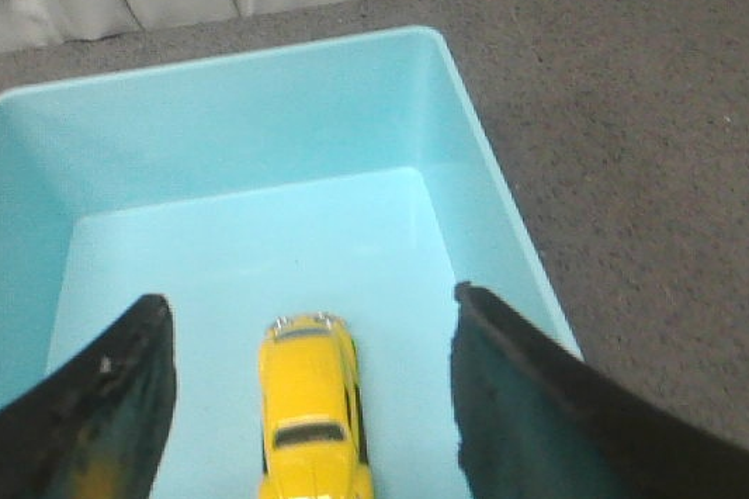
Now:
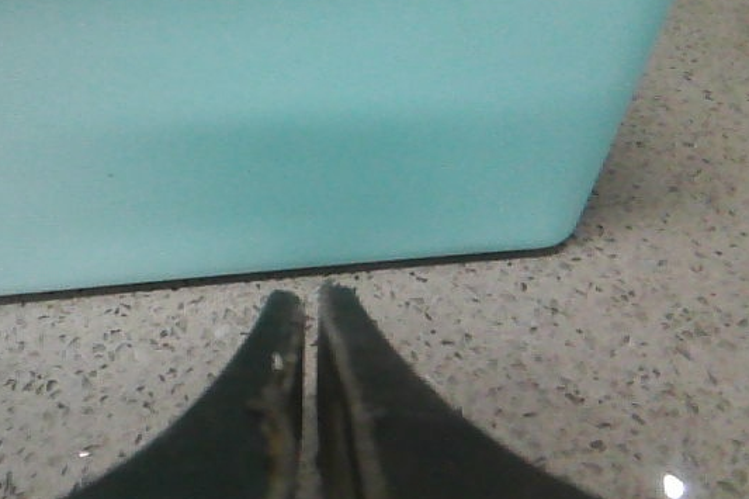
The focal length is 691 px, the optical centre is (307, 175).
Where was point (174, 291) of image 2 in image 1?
out of view
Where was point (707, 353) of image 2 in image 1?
out of view
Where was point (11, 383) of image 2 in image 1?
out of view
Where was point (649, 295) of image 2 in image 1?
out of view
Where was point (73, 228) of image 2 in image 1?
out of view
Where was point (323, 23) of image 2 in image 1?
out of view
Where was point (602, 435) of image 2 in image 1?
out of view
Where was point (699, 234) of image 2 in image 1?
out of view
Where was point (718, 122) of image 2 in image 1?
out of view
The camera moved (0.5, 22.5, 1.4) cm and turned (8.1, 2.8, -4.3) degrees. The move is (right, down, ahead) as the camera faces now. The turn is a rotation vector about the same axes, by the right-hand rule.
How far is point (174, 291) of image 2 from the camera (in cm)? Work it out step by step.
Same point in image 1: out of view, so can't triangulate
Depth ≈ 17.7 cm
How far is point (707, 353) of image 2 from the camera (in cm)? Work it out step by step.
Same point in image 1: out of view, so can't triangulate
Depth ≈ 15.9 cm
